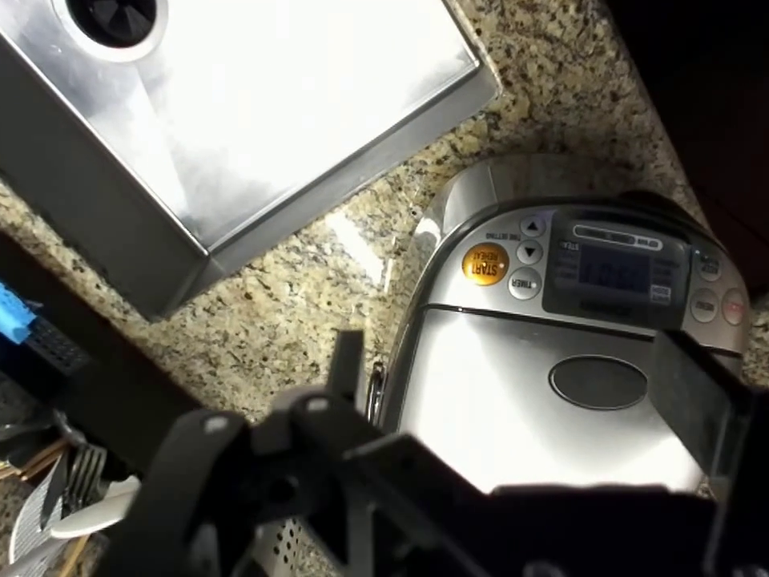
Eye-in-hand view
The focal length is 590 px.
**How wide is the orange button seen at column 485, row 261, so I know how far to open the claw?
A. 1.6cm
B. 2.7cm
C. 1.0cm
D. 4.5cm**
B

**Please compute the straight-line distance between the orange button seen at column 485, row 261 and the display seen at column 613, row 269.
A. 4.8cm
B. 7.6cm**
B

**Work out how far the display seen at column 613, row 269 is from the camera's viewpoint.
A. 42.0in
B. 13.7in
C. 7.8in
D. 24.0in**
B

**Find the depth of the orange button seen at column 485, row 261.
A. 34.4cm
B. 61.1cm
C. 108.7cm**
A

